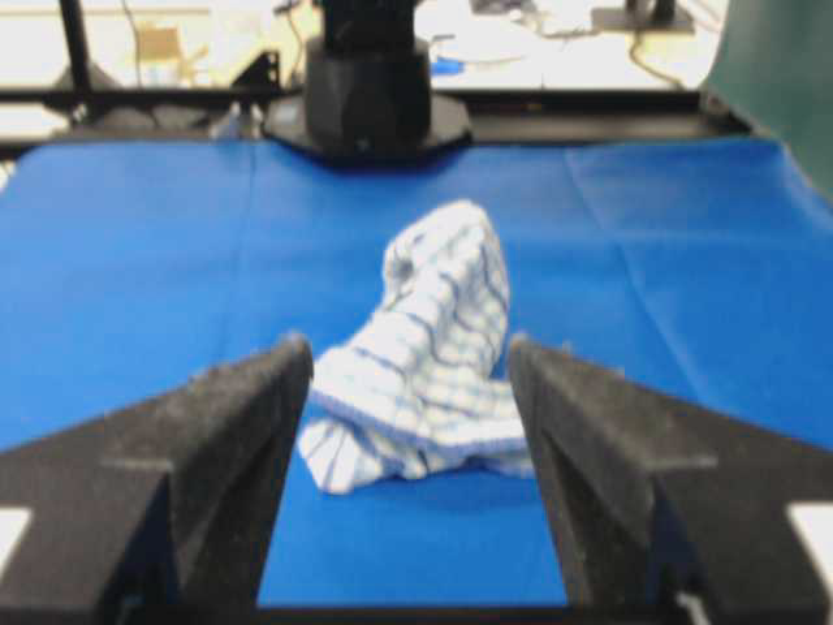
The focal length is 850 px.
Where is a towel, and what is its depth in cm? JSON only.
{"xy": [406, 393], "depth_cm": 40.1}
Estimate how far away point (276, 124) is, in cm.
81.9
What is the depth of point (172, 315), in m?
0.555
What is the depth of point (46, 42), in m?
3.727
